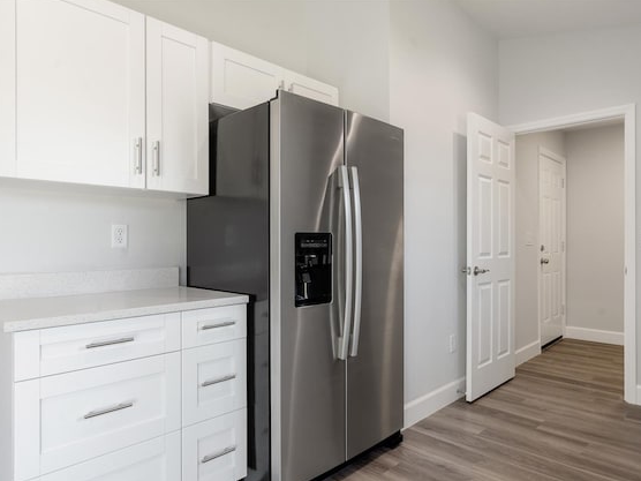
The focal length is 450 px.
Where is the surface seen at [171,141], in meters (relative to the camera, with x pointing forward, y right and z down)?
(2.05, -0.68, -0.45)

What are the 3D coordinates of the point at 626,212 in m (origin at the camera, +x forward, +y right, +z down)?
(3.20, 2.20, -0.20)

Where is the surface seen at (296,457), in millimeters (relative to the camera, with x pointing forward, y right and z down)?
(1936, -102, 937)

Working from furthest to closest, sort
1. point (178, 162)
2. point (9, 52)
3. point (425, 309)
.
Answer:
point (425, 309) > point (178, 162) > point (9, 52)

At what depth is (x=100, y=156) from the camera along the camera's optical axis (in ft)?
6.01

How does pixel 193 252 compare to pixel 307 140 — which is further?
pixel 193 252

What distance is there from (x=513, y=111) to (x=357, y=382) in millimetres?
2811

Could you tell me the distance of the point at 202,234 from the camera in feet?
7.56

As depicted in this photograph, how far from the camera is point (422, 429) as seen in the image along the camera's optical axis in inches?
107

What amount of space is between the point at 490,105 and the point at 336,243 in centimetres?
243

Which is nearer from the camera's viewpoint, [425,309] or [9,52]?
[9,52]

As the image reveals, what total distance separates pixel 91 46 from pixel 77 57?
0.25 feet

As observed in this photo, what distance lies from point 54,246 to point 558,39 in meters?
3.82

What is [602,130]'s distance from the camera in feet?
16.7

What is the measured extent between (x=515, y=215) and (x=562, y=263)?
168 cm

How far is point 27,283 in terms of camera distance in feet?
6.29

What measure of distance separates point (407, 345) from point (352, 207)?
1101 mm

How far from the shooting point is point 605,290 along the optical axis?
510cm

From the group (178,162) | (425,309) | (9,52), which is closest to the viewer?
(9,52)

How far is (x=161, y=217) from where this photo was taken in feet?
7.72

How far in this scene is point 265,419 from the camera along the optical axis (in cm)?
194

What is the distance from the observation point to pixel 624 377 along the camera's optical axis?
347 centimetres
